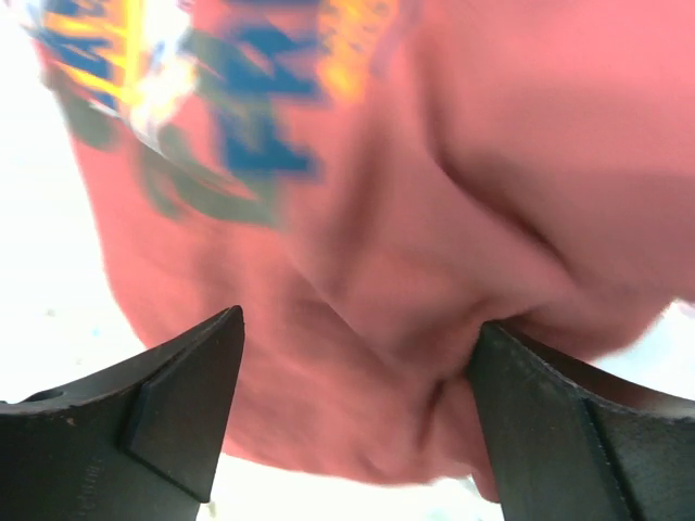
For the log: distance between the spot at (468, 200) and the spot at (126, 388)?
A: 5 centimetres
B: 9 centimetres
C: 18 centimetres
D: 2 centimetres
Answer:
B
What's the camera's distance to the spot at (299, 268)?
A: 31 centimetres
B: 14 centimetres
C: 7 centimetres
Answer:
B
Checking: how far is the spot at (141, 149) from the spot at (299, 268)?
A: 8 centimetres
B: 5 centimetres
Answer:
A
Give the 3D distance separating the spot at (180, 137) and the spot at (566, 323).
A: 14 centimetres
B: 7 centimetres
Answer:
A
As seen in the photo, which lies farther from the camera: the spot at (420, 160) or the spot at (180, 137)?
A: the spot at (420, 160)
B: the spot at (180, 137)
Answer:
B
Tell me the distance from the viewpoint to the spot at (141, 149).
A: 27 centimetres
B: 69 centimetres
C: 43 centimetres
D: 17 centimetres
Answer:
D
How far is the spot at (566, 323) from me, looking through this camera?
A: 37 centimetres
B: 12 centimetres
C: 21 centimetres
Answer:
B
How far from the camera would you say the spot at (468, 200) is?
A: 12 centimetres
B: 4 centimetres
C: 21 centimetres
D: 7 centimetres
Answer:
A
